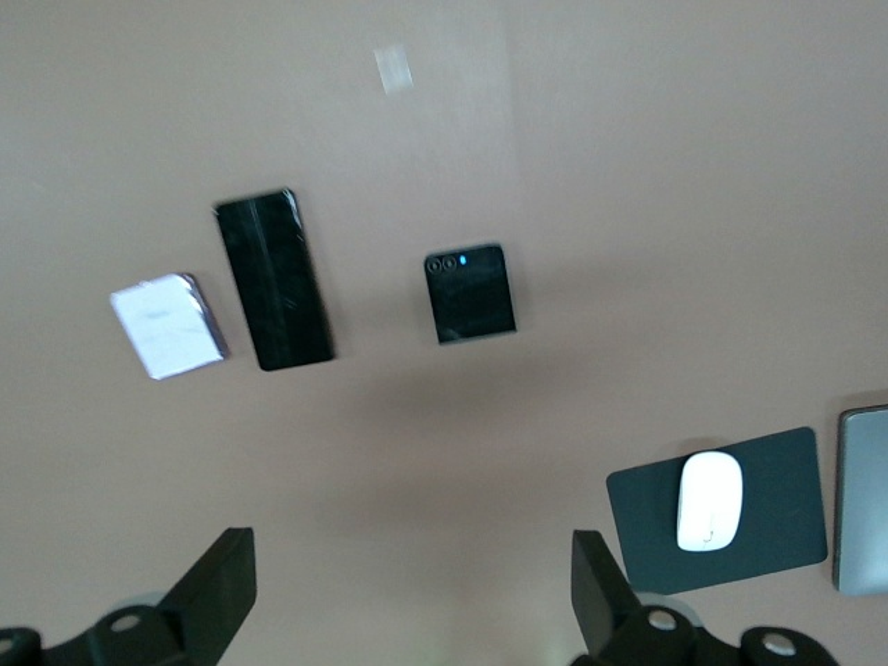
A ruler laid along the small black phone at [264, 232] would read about 15.4 cm.
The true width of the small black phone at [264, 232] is 7.0 cm.
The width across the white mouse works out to 5.9 cm.
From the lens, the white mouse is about 51.6 cm away.
